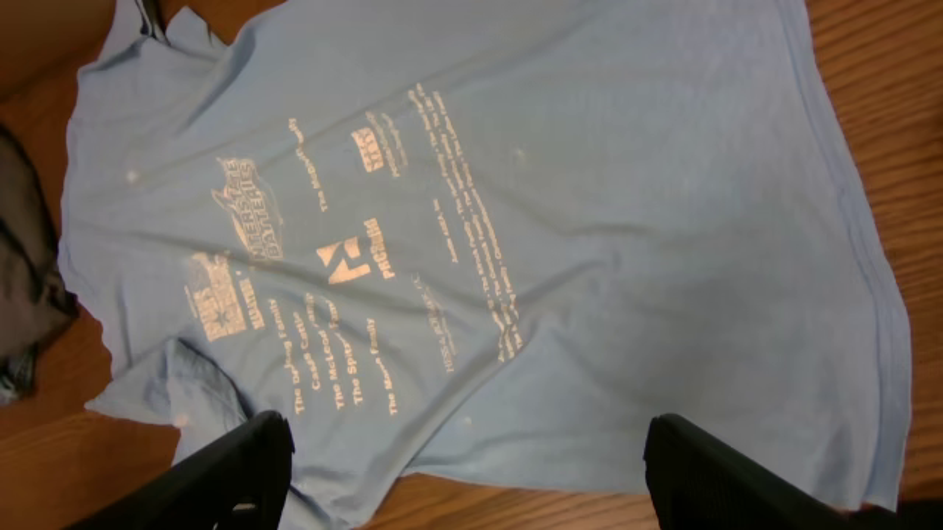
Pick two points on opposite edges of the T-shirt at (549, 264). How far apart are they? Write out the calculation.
Physical span ≈ 74.0 cm
Edges: (61, 264), (887, 264)
Span in the image = 887 − 61 = 826 px
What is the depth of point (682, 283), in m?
0.335
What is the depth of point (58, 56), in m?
0.522
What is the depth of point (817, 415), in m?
0.311
